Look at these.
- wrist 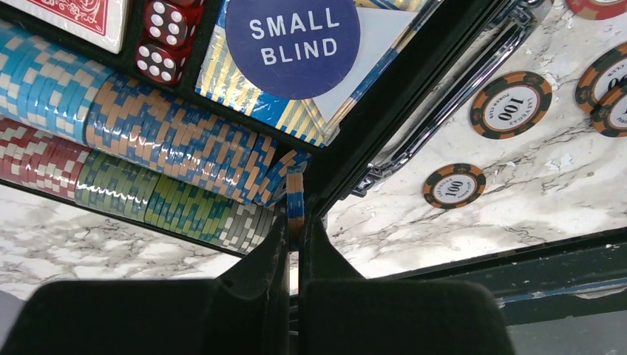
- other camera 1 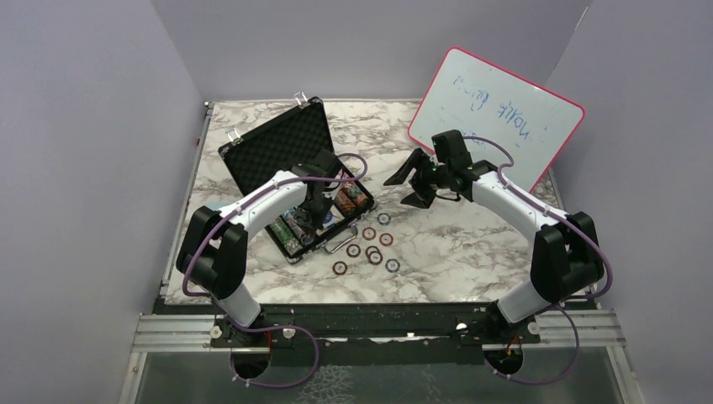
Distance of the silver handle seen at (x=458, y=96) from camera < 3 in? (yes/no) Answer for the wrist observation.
no
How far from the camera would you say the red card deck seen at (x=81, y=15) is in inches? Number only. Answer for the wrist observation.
4.8
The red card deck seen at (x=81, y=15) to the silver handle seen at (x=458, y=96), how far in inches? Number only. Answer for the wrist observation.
6.6
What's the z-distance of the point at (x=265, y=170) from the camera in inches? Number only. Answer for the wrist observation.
6.1
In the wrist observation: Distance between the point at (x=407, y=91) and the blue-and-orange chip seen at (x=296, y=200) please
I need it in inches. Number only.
2.4
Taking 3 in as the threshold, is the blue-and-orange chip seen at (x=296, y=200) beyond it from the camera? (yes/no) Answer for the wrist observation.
yes
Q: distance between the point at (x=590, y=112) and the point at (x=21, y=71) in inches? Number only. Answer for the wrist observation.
10.5
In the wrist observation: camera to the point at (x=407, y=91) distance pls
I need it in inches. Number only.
4.8
